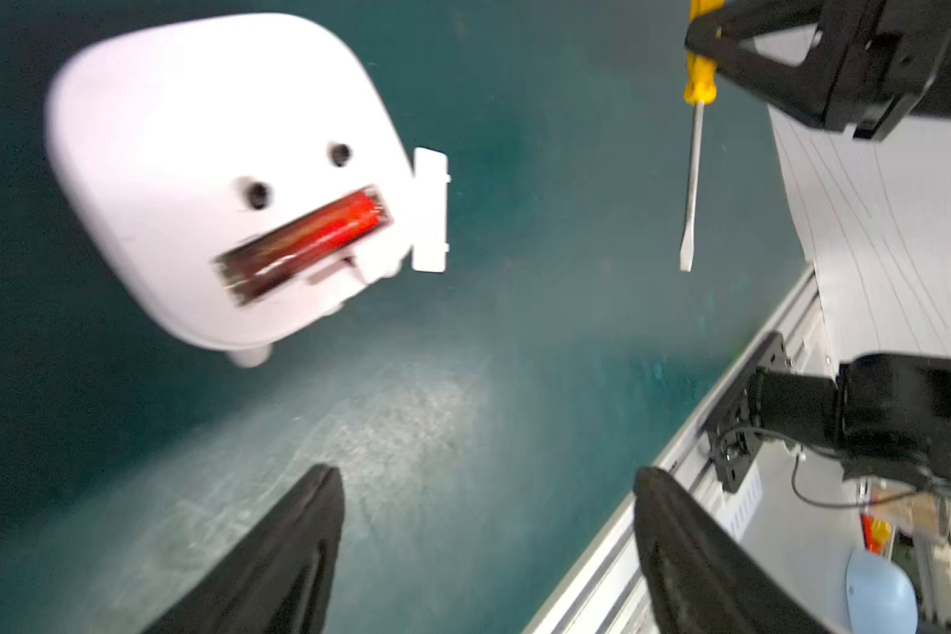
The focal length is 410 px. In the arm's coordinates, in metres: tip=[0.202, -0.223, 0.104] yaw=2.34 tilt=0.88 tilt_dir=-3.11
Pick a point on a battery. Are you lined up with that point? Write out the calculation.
Battery: at (270, 260)
Going straight down, the gripper lands at: (346, 420)
Gap right in the image: about -0.039 m
Gap up in the image: about 0.055 m
Image right, in the arm's axes = (cos(yaw), sin(yaw)) = (cos(2.34), sin(2.34)) = (-0.696, 0.718)
Image up, in the arm's axes = (-sin(yaw), cos(yaw)) = (-0.718, -0.696)
Move = gap right * image right + gap up * image up = -0.039 * (-0.696, 0.718) + 0.055 * (-0.718, -0.696) = (-0.012, -0.066) m
Goal = tip + move = (0.202, -0.223) + (-0.012, -0.066) = (0.190, -0.289) m
Distance to move = sqrt((-0.012)^2 + (-0.066)^2) = 0.067 m
Lined up (within 0.02 m)? 0.067 >= 0.02, so no
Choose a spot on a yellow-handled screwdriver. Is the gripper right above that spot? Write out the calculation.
Yellow-handled screwdriver: at (702, 83)
Going straight down, the gripper lands at: (346, 420)
Gap right in the image: about 0.171 m
Gap up in the image: about 0.165 m
Image right, in the arm's axes = (cos(yaw), sin(yaw)) = (cos(2.34), sin(2.34)) = (-0.696, 0.718)
Image up, in the arm's axes = (-sin(yaw), cos(yaw)) = (-0.718, -0.696)
Move = gap right * image right + gap up * image up = 0.171 * (-0.696, 0.718) + 0.165 * (-0.718, -0.696) = (-0.237, 0.008) m
Goal = tip + move = (0.202, -0.223) + (-0.237, 0.008) = (-0.035, -0.215) m
Distance to move = sqrt((-0.237)^2 + 0.008^2) = 0.237 m
Lined up (within 0.02 m)? 0.237 >= 0.02, so no
